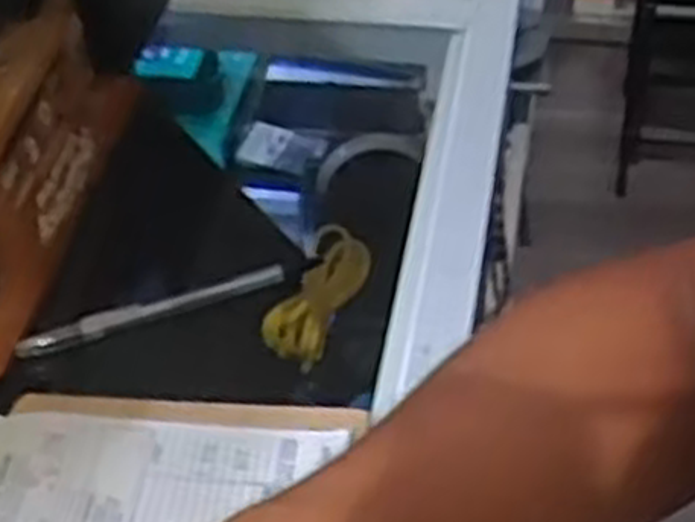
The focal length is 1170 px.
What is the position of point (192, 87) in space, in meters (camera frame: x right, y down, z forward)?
(-0.141, -0.157, 1.065)

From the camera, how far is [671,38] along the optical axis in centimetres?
224.3

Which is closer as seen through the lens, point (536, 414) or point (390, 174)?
point (536, 414)

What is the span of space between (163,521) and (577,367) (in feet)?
0.583

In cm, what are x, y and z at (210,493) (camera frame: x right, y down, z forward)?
(-5.6, 9.6, 47.8)

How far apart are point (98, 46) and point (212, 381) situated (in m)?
0.239

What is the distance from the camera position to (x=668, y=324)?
415mm

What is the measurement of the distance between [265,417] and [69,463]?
8.5 cm

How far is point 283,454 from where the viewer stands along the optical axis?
0.491 metres

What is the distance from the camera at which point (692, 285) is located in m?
0.421

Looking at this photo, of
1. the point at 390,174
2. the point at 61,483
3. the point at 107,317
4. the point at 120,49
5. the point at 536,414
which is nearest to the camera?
the point at 536,414

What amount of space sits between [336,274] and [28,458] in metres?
0.401

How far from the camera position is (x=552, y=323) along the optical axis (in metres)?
0.421

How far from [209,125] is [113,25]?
270 mm

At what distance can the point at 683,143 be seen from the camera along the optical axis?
2.387m

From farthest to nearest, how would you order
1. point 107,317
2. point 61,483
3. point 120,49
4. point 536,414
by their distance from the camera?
1. point 120,49
2. point 107,317
3. point 61,483
4. point 536,414

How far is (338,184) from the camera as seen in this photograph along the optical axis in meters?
0.911

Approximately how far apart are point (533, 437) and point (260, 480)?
5.16 inches

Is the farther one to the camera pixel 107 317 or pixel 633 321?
pixel 107 317

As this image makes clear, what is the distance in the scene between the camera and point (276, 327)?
81.5cm

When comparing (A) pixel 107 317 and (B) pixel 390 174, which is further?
(B) pixel 390 174

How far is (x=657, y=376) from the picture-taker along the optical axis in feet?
1.345

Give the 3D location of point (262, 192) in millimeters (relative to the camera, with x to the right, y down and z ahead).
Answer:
(-73, -59, 1007)
